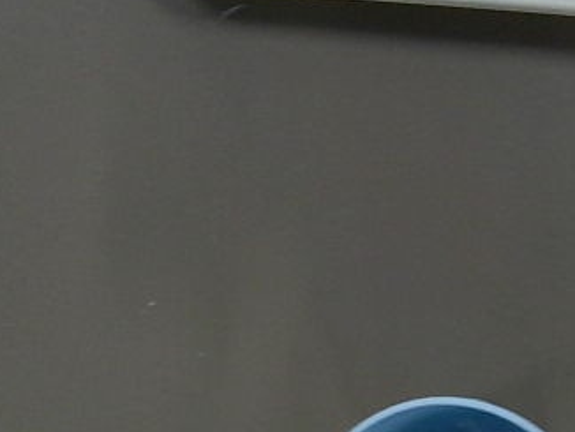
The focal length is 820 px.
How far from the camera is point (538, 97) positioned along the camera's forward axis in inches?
11.07

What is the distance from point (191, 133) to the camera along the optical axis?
32.1 cm

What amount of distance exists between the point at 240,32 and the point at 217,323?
0.362 ft

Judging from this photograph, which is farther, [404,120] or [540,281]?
[404,120]

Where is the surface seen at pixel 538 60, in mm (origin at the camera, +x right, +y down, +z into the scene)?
(88, -54, 283)

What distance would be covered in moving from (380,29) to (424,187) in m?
0.06

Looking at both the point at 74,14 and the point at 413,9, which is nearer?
the point at 413,9

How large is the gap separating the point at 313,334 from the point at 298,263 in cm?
2.6

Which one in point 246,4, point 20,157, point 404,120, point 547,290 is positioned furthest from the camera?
point 20,157

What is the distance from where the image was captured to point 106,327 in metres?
0.32

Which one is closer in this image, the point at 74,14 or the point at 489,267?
the point at 489,267

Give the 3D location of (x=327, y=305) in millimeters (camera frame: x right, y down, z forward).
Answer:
(14, 33, 295)

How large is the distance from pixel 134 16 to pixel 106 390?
0.477 feet

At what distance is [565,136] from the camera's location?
27.6cm

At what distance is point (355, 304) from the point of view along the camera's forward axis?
0.29 m

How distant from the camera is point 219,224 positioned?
0.31 m

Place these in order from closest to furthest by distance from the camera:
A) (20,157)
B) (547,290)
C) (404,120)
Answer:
(547,290) < (404,120) < (20,157)

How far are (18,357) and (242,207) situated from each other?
10.8cm

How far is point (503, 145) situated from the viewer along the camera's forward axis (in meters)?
0.28

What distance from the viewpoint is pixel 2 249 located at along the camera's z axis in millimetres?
340

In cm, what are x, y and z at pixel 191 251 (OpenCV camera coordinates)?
(-3.6, 1.4, 31.4)

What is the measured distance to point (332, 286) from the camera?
0.29m
